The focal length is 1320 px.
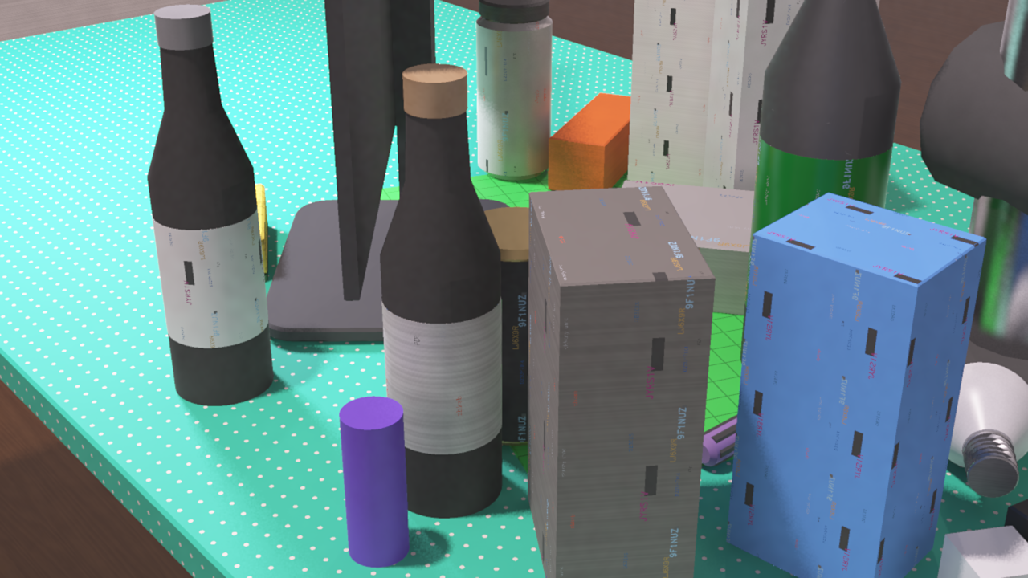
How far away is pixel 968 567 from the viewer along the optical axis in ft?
1.966

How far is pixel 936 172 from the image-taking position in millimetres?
774

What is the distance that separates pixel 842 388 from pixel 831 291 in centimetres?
4.6

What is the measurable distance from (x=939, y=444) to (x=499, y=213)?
10.40 inches

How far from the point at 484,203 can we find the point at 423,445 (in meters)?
0.397

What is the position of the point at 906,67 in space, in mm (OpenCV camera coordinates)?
(1223, -692, 4102)

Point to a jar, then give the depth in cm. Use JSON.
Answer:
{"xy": [514, 87], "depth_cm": 106.5}

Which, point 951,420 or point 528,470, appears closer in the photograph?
point 951,420

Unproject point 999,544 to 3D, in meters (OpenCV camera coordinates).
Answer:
(0.225, 0.119, 0.611)

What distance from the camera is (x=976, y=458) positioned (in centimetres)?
67.0

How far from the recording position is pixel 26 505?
80.35 inches

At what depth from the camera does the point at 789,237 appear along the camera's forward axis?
1.926 ft

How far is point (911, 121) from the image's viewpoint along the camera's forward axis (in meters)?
3.643

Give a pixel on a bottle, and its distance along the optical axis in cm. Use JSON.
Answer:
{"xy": [206, 225], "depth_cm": 73.5}

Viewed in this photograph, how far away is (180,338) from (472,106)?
1.893 feet

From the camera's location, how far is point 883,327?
561mm

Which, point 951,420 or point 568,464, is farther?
point 951,420

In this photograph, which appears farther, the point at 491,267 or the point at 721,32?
the point at 721,32

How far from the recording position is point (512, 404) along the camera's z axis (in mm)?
728
